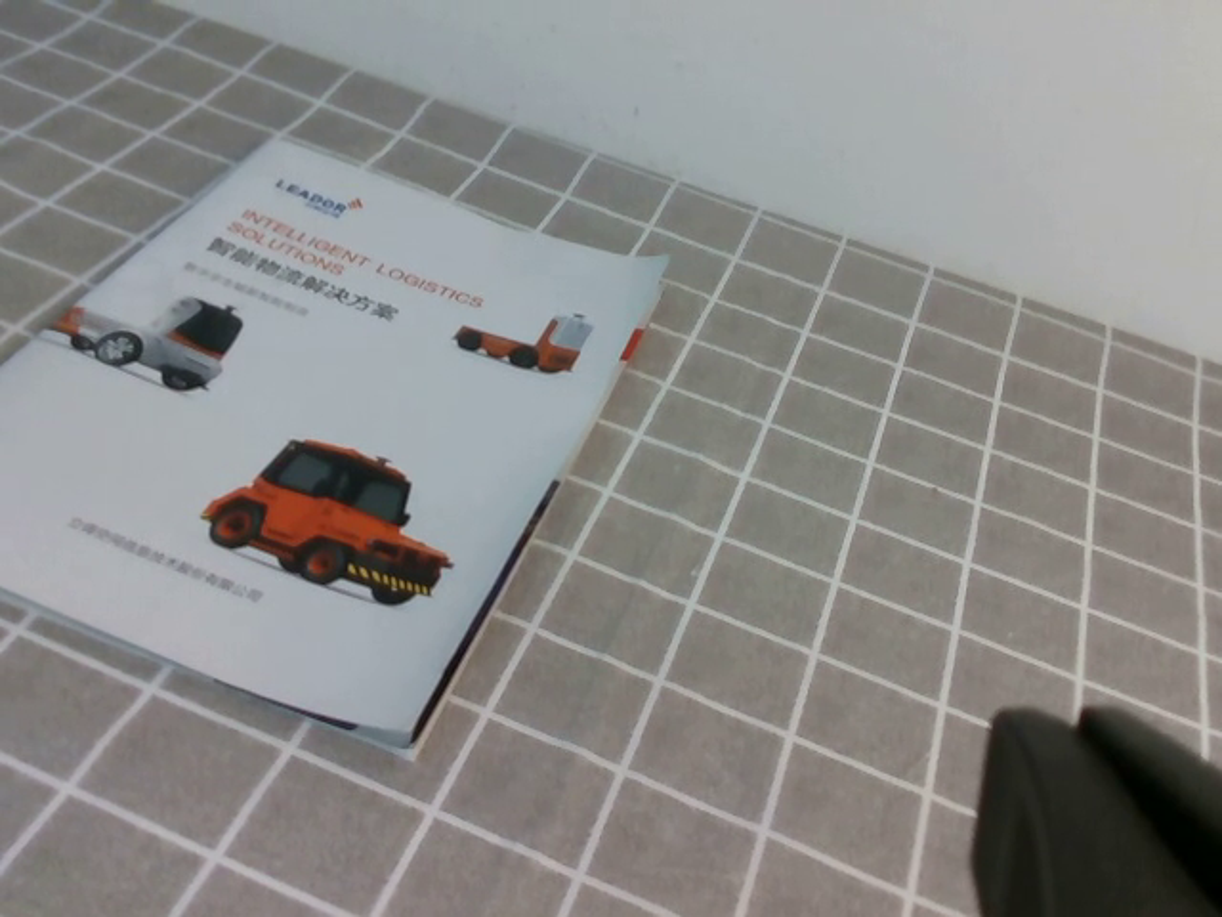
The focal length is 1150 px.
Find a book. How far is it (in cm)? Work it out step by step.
Position in the image: (325, 423)
Edge pixels: (56, 320), (544, 509)
Span in pixels = √((544 - 56)² + (509 - 320)²) = 523 px
Real span ≈ 20.3 cm
Depth = focal length · real span / span in pixels = 1150 · 20.3 / 523 = 44.6 cm
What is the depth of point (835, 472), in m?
0.50
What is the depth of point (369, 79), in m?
0.63
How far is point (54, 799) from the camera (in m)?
0.33
